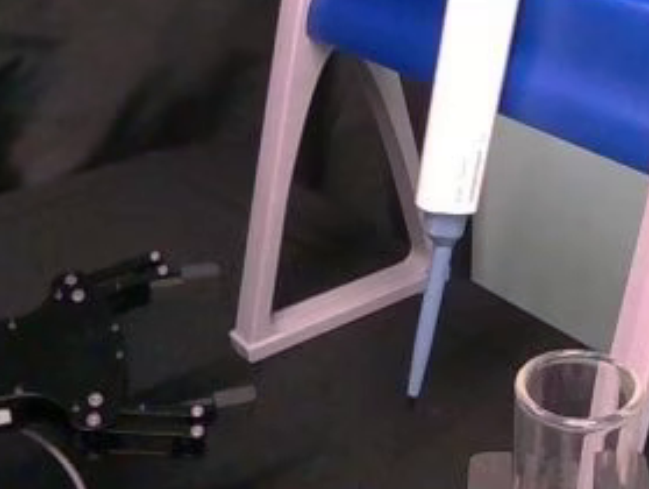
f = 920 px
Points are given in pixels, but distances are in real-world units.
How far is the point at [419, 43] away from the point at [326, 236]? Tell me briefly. My estimate is 305 mm.
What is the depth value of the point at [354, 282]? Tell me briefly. The depth is 661 mm.
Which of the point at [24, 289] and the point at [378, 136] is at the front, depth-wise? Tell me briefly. The point at [24, 289], by the look of it.
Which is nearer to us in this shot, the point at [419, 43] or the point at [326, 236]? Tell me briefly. The point at [419, 43], I think.
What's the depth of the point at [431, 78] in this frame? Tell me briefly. Somewhere near 451 mm.
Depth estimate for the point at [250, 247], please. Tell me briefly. I'd say 592 mm.
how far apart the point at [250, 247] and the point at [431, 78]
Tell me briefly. I'd say 191 mm.
